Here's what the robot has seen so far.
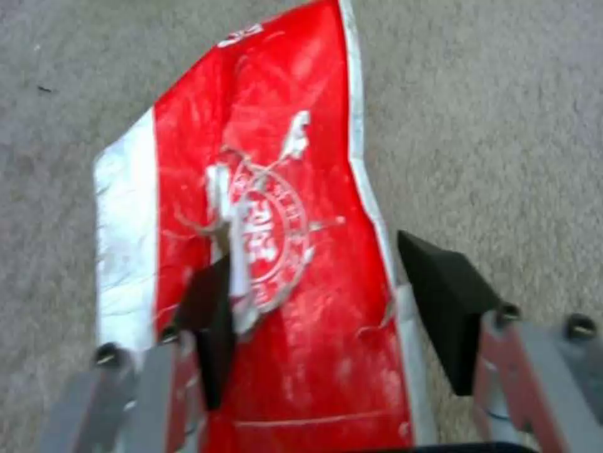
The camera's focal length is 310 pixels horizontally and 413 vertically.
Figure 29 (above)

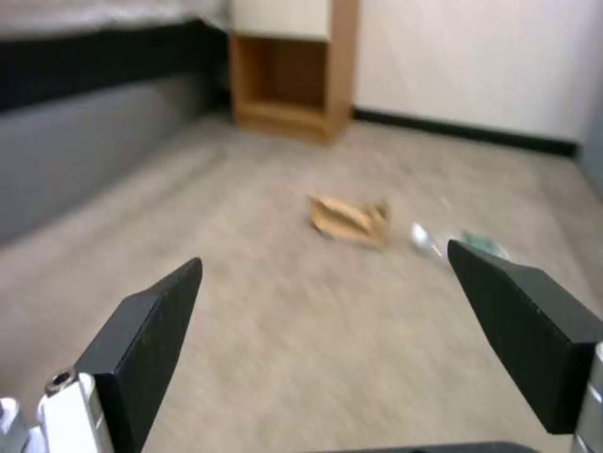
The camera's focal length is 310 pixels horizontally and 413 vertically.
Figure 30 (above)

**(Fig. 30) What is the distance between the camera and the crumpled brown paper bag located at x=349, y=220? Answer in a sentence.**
Relative to the camera, the crumpled brown paper bag located at x=349, y=220 sits at a depth of 0.672 m.

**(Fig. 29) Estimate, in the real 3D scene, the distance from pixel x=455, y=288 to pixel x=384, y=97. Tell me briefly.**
Straight-line distance, pixel x=455, y=288 to pixel x=384, y=97: 0.116 m.

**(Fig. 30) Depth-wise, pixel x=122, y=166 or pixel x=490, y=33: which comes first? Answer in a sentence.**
Between pixel x=122, y=166 and pixel x=490, y=33, the one closer to the camera is pixel x=122, y=166.

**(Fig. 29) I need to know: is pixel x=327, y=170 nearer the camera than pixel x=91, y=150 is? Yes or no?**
yes

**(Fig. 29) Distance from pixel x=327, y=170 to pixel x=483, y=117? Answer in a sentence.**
A string stretched from pixel x=483, y=117 to pixel x=327, y=170 would measure 0.123 m.

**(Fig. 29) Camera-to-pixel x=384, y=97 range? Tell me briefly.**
Pixel x=384, y=97 sits 0.185 m from the camera.

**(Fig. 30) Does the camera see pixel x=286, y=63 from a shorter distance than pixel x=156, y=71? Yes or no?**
no

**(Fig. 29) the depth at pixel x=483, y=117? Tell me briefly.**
Pixel x=483, y=117 has a depth from the camera of 0.184 m.

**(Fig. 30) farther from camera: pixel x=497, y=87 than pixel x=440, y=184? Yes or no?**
yes

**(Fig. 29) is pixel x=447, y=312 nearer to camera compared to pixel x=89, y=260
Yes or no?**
yes

